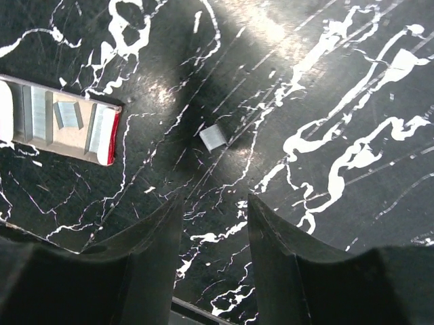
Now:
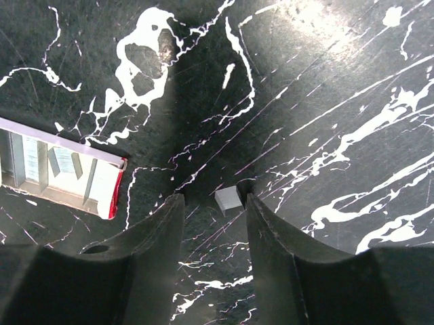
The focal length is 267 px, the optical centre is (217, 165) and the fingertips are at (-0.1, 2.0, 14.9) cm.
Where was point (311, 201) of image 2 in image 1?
[281, 132]
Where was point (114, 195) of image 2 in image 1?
[112, 144]
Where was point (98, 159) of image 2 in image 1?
[97, 107]
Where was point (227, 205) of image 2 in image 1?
[210, 146]
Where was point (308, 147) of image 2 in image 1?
[269, 80]
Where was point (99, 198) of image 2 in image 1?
[98, 150]
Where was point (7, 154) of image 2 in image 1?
[18, 113]
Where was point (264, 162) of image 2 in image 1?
[236, 97]
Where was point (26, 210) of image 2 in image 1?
[31, 172]
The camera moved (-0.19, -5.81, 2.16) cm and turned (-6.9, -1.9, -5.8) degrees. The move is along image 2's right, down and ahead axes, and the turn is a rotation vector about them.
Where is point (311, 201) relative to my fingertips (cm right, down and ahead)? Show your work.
Same point in image 1: (281, 132)
Lens distortion: small
Corrected for the turn = (281, 132) rotated by (6.9, 1.9, 5.8) degrees = (297, 106)
Disparity in y = 106 − 201 = -95 px
Pixels from centre = 106 − 165 = -59 px
Depth = (focal length × move down − pixels from centre × move ahead) / disparity = (267 × (-5.81) − (-59) × 2.16) / (-95) = (-1551.27 − (-127.44)) / (-95) = -1423.83 / (-95) = 15.0 cm
Right of the camera = (x − centre x) × depth / focal length = (311 − 217) × 15.0 / 267 = 5.3 cm
Down from the camera = (y − centre y) × depth / focal length = (201 − 165) × 15.0 / 267 = 2.0 cm
Offset = (right, down, depth) − fingertips = (5.3, 2.0, 15.0) − (-0.1, 2.0, 14.9) = (5.4, 0.0, 0.1) cm
Between the fingers? no
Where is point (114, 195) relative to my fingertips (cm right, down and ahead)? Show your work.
Same point in image 1: (112, 144)
Lens distortion: small
Corrected for the turn = (112, 144) rotated by (6.9, 1.9, 5.8) degrees = (124, 101)
Disparity in y = 101 − 195 = -94 px
Pixels from centre = 101 − 165 = -64 px
Depth = (focal length × move down − pixels from centre × move ahead) / disparity = (267 × (-5.81) − (-64) × 2.16) / (-94) = (-1551.27 − (-138.24)) / (-94) = -1413.03 / (-94) = 15.0 cm
Right of the camera = (x − centre x) × depth / focal length = (114 − 217) × 15.0 / 267 = -5.8 cm
Down from the camera = (y − centre y) × depth / focal length = (195 − 165) × 15.0 / 267 = 1.7 cm
Offset = (right, down, depth) − fingertips = (-5.8, 1.7, 15.0) − (-0.1, 2.0, 14.9) = (-5.7, -0.3, 0.1) cm
Between the fingers? no
